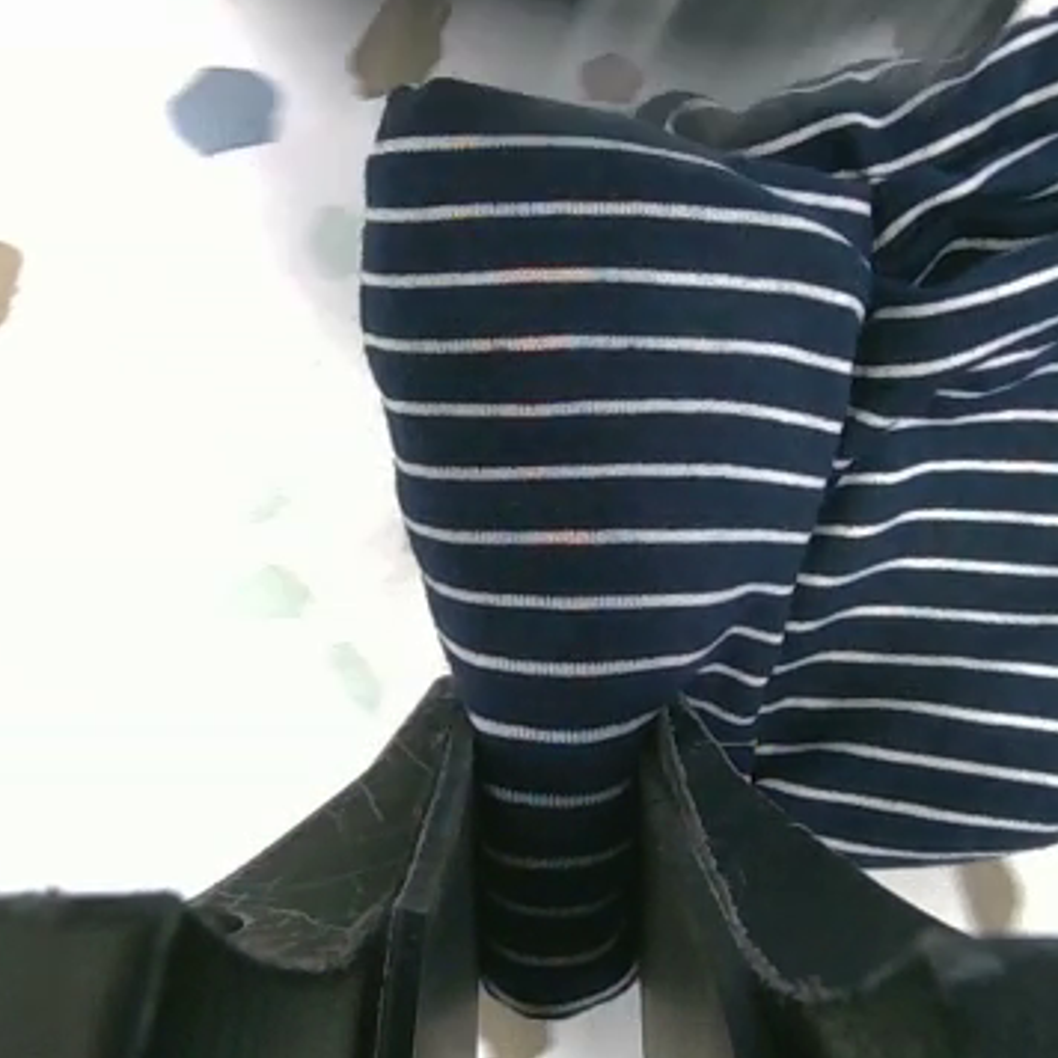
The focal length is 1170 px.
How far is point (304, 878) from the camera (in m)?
0.084
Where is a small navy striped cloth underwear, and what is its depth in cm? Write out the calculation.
Location: (967, 426)
Edge pixels: (923, 67), (1042, 845)
Span in pixels = sqrt((1042 - 923)**2 + (845 - 67)**2) = 787 px
Physical span ~ 9.7 cm
Depth = focal length * physical span / span in pixels = 1170 * 9.7 / 787 = 14.4 cm
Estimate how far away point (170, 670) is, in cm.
17.0
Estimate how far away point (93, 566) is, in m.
0.169
